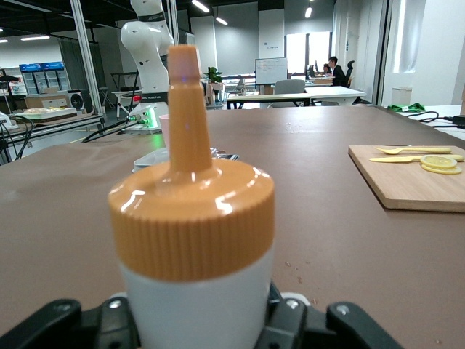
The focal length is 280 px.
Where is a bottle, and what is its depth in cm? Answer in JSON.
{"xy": [192, 216], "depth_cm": 7.5}
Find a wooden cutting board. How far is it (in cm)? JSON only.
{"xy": [402, 185], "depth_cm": 44.6}
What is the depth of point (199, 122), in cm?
8.5
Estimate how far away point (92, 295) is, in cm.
26.7
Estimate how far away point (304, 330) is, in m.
0.105
